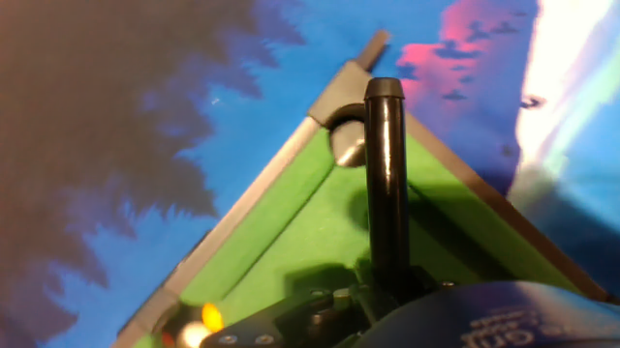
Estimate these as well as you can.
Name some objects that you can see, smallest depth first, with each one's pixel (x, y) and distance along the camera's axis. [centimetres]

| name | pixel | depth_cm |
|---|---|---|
| green mini pool table | [301, 224] | 25.7 |
| yellow ball | [212, 318] | 26.4 |

